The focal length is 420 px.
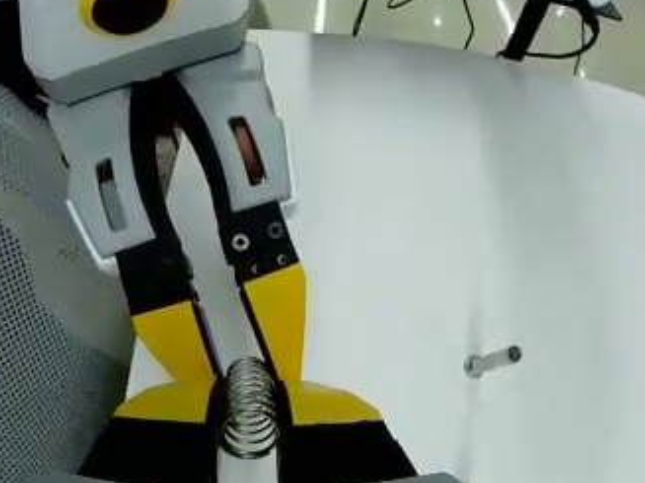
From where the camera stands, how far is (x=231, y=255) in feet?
0.445

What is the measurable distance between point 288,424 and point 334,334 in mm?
201

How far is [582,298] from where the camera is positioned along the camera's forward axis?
31.9 centimetres

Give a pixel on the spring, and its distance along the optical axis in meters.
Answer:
(249, 413), 0.105 meters

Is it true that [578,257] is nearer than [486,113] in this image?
Yes

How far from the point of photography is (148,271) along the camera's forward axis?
0.128 m

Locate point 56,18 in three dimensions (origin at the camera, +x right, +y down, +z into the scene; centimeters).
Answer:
(-6.8, -5.8, 8.1)

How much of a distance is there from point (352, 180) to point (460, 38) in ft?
5.623

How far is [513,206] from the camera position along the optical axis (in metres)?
0.348

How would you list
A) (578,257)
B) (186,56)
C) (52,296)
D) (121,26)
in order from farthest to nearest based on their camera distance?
(578,257)
(52,296)
(186,56)
(121,26)

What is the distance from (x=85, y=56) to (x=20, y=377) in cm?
21.1

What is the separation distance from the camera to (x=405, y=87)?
392 mm

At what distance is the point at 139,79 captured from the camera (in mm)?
125

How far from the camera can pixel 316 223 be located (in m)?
0.321

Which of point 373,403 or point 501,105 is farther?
point 501,105

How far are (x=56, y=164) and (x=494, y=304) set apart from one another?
0.328 meters

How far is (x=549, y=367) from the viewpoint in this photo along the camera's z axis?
11.52 inches

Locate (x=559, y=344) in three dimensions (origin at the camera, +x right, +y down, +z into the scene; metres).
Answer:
(0.200, 0.088, 0.301)
